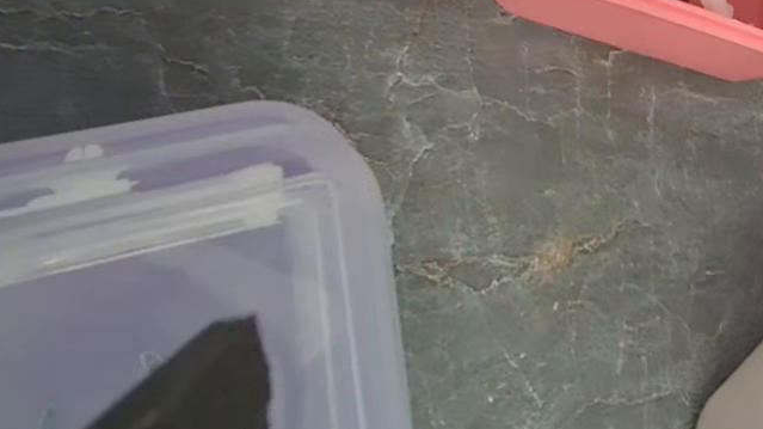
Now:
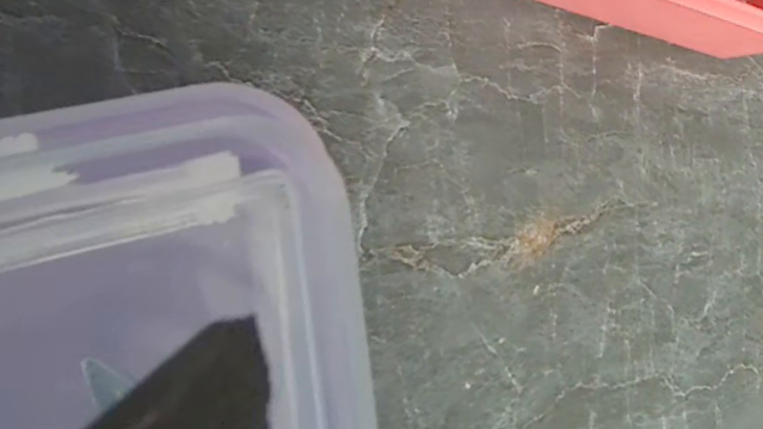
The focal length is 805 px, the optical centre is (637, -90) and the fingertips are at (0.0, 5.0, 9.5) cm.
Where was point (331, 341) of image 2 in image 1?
[368, 345]
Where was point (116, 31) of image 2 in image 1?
[161, 58]
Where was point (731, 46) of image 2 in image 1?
[741, 69]
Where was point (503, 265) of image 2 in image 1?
[523, 282]
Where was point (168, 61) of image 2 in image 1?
[209, 86]
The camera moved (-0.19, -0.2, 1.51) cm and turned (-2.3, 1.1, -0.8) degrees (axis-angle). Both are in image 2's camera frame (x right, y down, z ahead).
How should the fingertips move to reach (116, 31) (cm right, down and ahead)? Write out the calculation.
Same point in image 1: (161, 58)
Lens distortion: small
Without the rotation = (161, 58) rotated by (2.3, -1.1, 0.8) degrees = (141, 20)
Disparity in x = 141 - 116 = 25 px
Pixels from centre = 141 - 637 = -496 px
Depth = (focal length · move right - pixels from centre · move ahead) / disparity = (805 · (-0.19) - (-496) · 1.51) / 25 = (-152.95 - (-748.96)) / 25 = 596.01 / 25 = 23.8 cm
Right of the camera ≈ -15.5 cm
Down from the camera ≈ 3.4 cm
Offset = (right, down, depth) - fingertips = (-15.5, 3.4, 23.8) - (0.0, 5.0, 9.5) = (-15.5, -1.6, 14.3) cm
If I closed now, would that point be between the fingertips? no
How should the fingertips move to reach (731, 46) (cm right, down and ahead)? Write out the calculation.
Same point in image 1: (741, 69)
Lens distortion: small, but non-square pixels can throw off triangulation
Depth by eye ≈ 32.2 cm
Right of the camera ≈ 3.7 cm
Down from the camera ≈ 5.1 cm
Offset = (right, down, depth) - fingertips = (3.7, 5.1, 32.2) - (0.0, 5.0, 9.5) = (3.7, 0.1, 22.7) cm
If I closed now, would that point be between the fingertips? no
